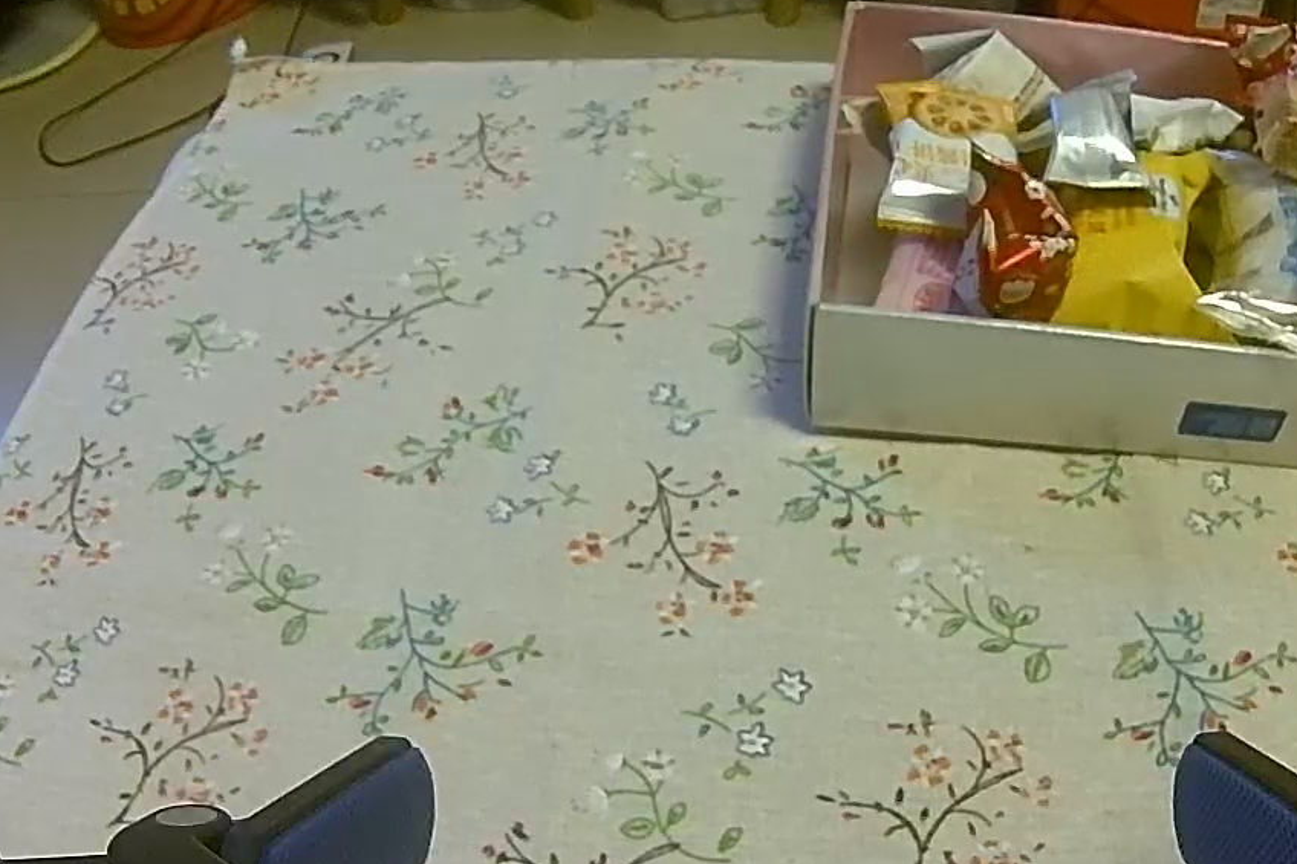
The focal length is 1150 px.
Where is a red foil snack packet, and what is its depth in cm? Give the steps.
Position in the image: (1020, 253)
Edge pixels: (1023, 168), (1023, 318)
Size in pixels = 318 - 168 = 150 px
Real size ≈ 4.4 cm
Depth = focal length × real size / size in pixels = 1150 × 4.4 / 150 = 33.7 cm
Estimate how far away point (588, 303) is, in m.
0.382
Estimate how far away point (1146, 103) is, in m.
0.380
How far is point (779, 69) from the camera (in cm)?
48.6
